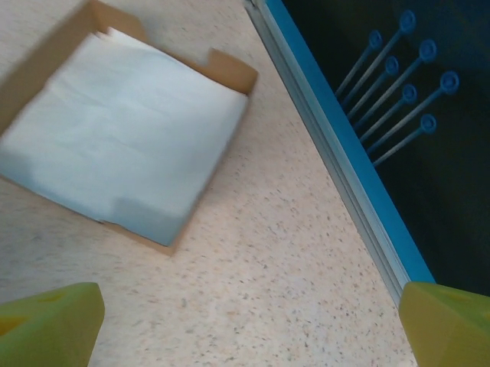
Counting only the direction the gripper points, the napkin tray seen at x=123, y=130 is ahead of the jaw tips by 0.236 meters.
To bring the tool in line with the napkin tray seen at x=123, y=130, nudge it left.
